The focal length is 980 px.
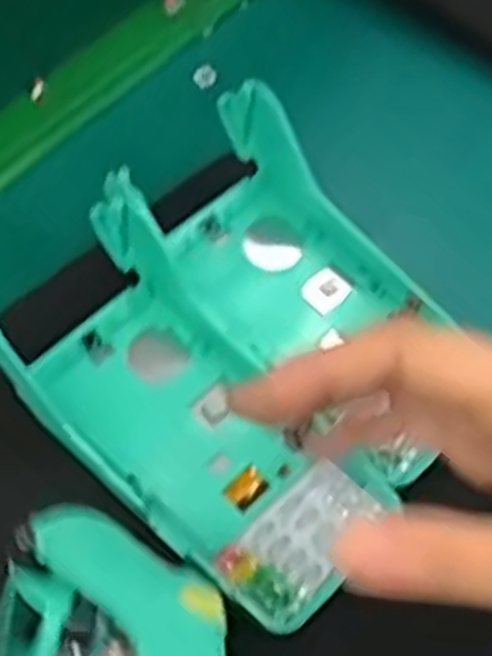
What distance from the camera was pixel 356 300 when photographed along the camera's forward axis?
1.427 ft

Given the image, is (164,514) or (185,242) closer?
(164,514)

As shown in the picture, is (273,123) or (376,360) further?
(273,123)

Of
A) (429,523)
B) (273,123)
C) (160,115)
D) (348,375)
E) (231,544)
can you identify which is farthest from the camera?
(160,115)

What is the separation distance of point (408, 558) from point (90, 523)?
0.111 m

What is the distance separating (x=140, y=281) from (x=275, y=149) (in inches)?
3.22

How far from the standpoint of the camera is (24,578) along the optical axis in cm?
29.8

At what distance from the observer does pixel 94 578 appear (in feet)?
0.969

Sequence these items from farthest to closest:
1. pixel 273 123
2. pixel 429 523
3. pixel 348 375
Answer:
pixel 273 123 → pixel 348 375 → pixel 429 523

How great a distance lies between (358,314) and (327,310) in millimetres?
14

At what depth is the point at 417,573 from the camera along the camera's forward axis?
255 millimetres

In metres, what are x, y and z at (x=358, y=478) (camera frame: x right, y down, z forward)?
(0.045, 0.060, 0.387)

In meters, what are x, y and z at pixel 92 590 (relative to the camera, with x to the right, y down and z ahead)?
(-0.046, 0.079, 0.292)

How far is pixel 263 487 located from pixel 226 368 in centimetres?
5.5

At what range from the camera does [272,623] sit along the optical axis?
0.347 meters

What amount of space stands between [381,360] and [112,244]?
165mm

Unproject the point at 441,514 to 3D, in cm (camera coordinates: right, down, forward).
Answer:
(5.3, 5.1, 26.3)

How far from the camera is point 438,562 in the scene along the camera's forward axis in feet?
0.838

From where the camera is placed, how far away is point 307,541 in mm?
374

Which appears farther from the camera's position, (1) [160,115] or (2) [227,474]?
(1) [160,115]

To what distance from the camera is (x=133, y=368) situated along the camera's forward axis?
1.363 feet

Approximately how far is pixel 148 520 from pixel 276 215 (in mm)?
157

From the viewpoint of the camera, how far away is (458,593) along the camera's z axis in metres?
0.256
